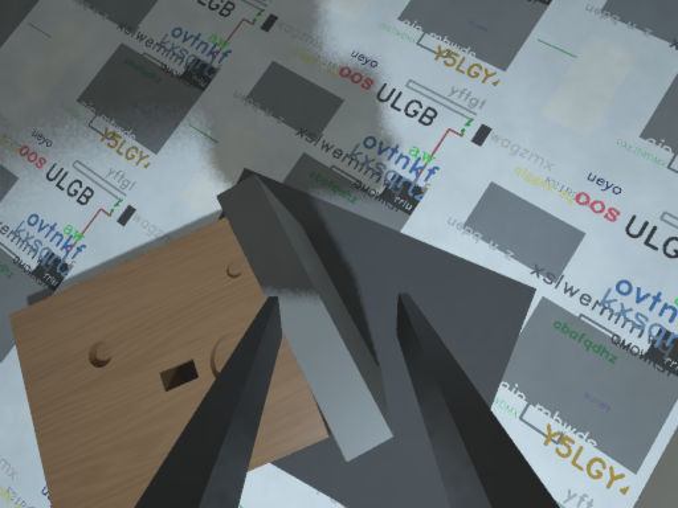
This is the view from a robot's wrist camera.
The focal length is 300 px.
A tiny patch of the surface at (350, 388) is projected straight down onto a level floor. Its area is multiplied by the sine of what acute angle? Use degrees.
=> 90°
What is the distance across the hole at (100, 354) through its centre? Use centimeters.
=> 2.0 centimetres
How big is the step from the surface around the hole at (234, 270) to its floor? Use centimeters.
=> 0.4 centimetres
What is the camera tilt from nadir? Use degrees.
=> 10°
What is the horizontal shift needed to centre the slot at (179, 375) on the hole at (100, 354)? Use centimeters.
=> 6.7 centimetres
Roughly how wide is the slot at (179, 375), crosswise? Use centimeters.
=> 1.5 centimetres
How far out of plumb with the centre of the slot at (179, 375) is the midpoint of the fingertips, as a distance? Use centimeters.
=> 14.0 centimetres
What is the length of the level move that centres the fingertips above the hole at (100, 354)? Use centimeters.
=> 19.9 centimetres
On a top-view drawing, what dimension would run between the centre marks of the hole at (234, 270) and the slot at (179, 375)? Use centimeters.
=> 8.7 centimetres
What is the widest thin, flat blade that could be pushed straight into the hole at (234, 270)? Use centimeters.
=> 1.2 centimetres
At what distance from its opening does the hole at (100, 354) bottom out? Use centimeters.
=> 0.7 centimetres
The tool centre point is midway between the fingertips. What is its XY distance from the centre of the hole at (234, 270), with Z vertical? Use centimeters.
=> 9.6 centimetres
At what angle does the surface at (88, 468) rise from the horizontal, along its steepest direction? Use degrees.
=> 0°
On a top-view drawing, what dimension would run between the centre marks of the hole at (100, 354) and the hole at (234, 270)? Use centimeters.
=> 12.2 centimetres
